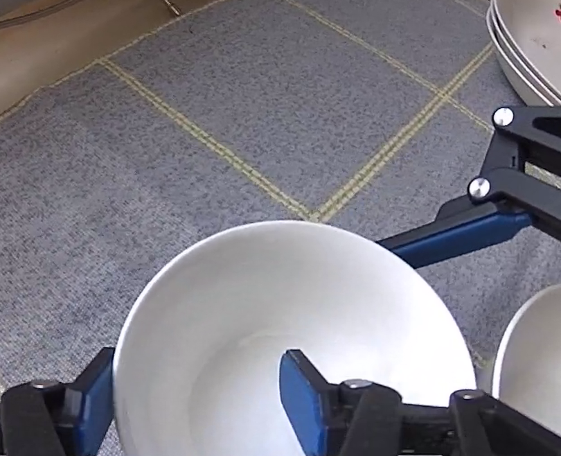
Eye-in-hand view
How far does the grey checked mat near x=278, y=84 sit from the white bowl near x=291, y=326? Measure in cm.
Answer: 16.7
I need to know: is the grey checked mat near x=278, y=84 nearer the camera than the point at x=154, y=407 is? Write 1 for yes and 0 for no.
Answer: 0
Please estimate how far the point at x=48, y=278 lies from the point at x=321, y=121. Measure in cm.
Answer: 16.6
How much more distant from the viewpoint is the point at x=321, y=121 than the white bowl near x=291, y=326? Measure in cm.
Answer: 10.7
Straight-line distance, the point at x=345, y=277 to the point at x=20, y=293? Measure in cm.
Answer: 13.0
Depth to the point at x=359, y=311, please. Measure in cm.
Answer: 17.3
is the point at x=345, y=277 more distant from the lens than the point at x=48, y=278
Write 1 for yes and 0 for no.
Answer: 0
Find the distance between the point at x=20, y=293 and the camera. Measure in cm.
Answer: 19.2
